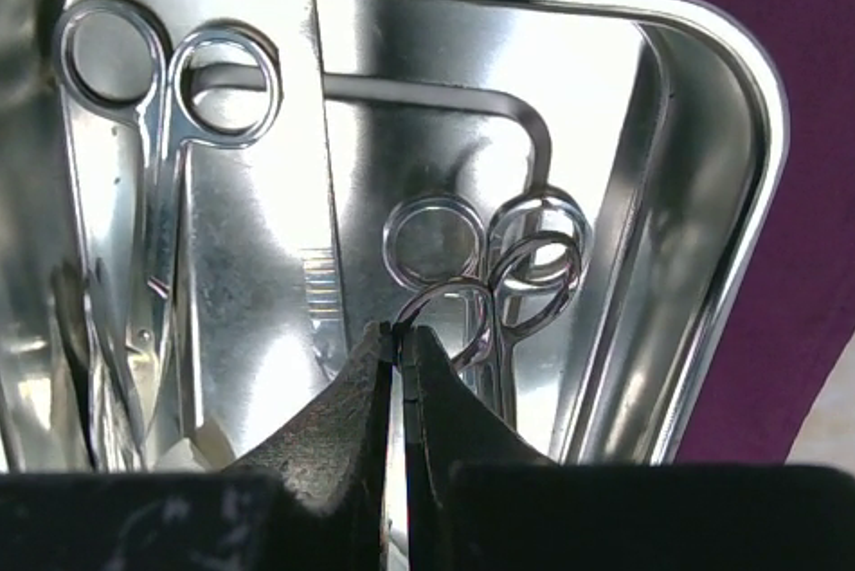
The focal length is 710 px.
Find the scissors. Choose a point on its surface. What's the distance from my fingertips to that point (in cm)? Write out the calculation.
Where the fingertips would meet: pixel (403, 331), depth ≈ 14.9 cm
Scissors: pixel (499, 274), depth ≈ 17.9 cm
Forward = object depth − fingertip depth = 17.9 − 14.9 = 3.0 cm
Right of the fingertips ≈ 2.4 cm
Down from the fingertips ≈ -1.0 cm
Total distance = √(forward² + right² + down²) = √(3.0² + 2.4² + (-1.0)²) = 4.0 cm
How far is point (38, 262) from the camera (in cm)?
17.9
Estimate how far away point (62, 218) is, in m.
0.18
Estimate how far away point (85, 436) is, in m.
0.21
